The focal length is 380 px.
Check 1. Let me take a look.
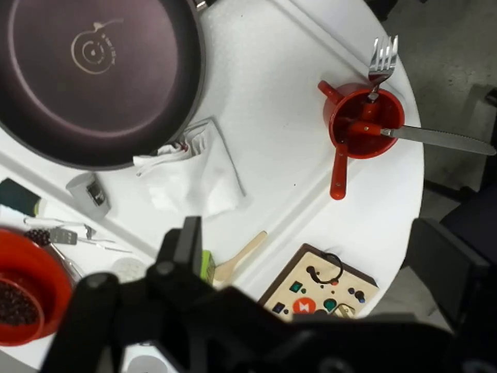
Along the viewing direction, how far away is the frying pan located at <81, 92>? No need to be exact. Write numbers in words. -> Fifty-four centimetres
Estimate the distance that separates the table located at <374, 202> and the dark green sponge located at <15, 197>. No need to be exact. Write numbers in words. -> Fifty-seven centimetres
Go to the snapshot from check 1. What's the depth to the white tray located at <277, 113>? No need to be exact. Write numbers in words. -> Fifty-five centimetres
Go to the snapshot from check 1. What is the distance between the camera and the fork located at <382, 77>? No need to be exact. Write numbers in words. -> Forty-three centimetres
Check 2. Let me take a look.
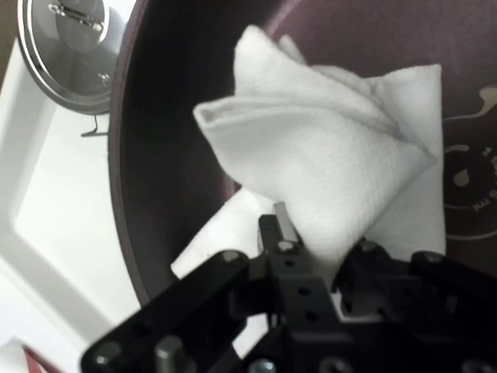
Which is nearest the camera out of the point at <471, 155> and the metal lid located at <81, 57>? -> The point at <471, 155>
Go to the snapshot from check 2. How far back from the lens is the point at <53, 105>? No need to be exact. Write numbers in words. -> Twenty-seven centimetres
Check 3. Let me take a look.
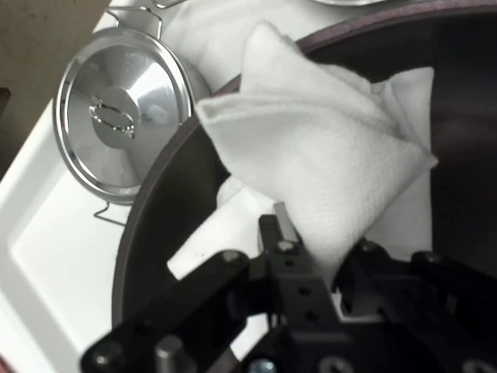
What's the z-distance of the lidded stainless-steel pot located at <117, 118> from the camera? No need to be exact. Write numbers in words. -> Twenty-two centimetres
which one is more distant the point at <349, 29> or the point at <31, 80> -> The point at <31, 80>
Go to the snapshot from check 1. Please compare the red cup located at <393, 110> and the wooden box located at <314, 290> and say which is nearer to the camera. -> The red cup
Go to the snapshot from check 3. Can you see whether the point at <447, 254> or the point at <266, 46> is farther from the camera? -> The point at <447, 254>
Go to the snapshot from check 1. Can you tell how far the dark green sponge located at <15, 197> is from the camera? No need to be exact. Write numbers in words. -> Sixty centimetres
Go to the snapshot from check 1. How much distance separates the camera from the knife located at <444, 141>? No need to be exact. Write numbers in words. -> Forty-four centimetres
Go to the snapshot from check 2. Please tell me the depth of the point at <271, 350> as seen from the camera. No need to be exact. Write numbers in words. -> Eight centimetres
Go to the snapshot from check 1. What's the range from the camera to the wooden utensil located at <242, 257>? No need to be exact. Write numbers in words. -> Sixty-four centimetres
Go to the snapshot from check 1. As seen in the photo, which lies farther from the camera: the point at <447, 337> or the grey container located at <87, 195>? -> The grey container located at <87, 195>
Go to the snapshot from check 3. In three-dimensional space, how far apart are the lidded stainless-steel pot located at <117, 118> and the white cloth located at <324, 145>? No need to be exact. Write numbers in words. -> Fourteen centimetres
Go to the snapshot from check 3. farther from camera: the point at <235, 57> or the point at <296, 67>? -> The point at <235, 57>
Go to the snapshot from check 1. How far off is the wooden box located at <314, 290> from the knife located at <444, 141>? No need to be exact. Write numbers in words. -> Thirty-three centimetres
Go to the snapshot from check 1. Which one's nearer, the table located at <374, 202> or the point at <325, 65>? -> The point at <325, 65>
